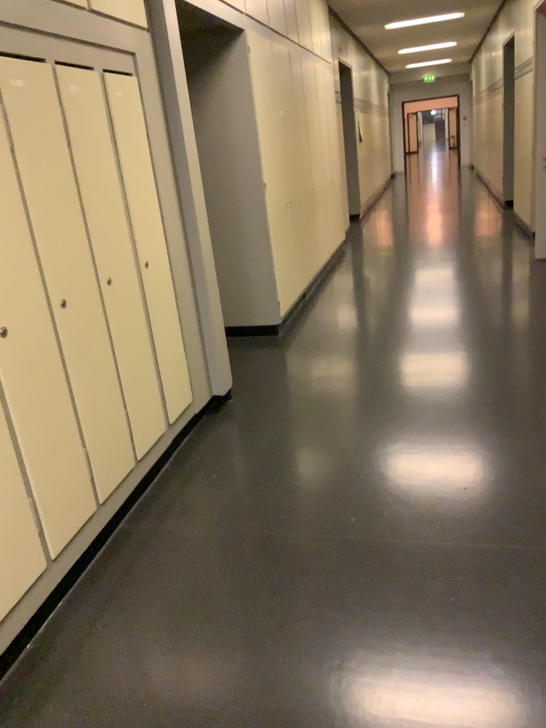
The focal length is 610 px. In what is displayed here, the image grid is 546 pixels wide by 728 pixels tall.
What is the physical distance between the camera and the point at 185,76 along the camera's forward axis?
14.0 ft

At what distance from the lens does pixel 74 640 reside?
1919mm

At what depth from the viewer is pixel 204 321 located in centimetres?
335

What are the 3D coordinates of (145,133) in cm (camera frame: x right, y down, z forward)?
(-58, -101, 278)

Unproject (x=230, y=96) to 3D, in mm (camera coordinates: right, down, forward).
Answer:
(-287, -1802, 4227)

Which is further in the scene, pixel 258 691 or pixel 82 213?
pixel 82 213

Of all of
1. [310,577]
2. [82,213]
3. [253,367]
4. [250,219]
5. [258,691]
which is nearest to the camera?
[258,691]

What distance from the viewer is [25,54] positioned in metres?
1.98

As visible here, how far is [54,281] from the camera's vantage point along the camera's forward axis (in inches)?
80.9

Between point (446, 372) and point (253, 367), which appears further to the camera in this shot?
point (253, 367)

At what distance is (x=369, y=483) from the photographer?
2578mm

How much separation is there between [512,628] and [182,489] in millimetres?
1463

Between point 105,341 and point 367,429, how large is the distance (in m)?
1.38

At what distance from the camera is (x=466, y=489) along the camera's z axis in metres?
2.44

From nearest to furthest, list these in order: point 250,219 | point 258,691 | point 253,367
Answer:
point 258,691
point 253,367
point 250,219

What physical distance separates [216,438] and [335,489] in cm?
82

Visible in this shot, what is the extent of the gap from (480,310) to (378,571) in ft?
10.1

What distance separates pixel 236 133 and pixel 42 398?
2905mm

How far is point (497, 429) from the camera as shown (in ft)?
9.37

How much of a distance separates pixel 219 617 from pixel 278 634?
0.21m

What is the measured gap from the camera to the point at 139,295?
2648mm

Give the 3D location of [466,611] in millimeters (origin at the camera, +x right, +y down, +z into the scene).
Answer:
(588, 771, 1837)

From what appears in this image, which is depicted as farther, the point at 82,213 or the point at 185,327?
the point at 185,327
